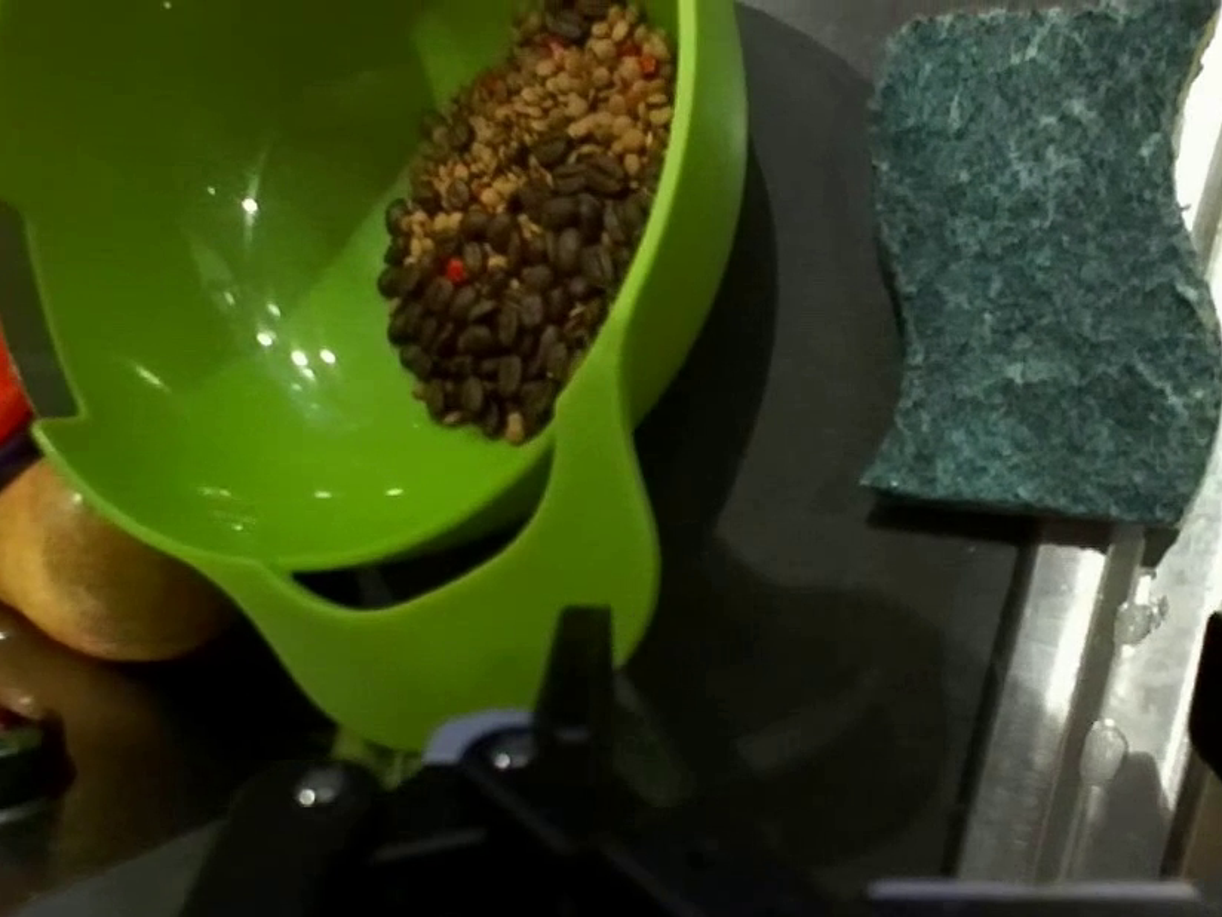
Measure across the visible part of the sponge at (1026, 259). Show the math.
True size: about 6.4 cm
Opposite edges: (885, 257), (1198, 263)
Size in pixels = sqrt((1198 - 885)^2 + (263 - 257)^2) = 313 px
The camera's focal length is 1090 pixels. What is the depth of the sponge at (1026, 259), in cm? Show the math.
Distance from the camera = focal length * true size / size in pixels = 1090 * 6.4 / 313 = 22.3 cm
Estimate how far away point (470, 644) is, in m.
0.21
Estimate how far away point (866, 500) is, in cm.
26.3
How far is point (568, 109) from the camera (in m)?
0.27
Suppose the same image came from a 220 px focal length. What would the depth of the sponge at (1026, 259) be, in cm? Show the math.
Distance from the camera = focal length * true size / size in pixels = 220 * 6.4 / 313 = 4.5 cm
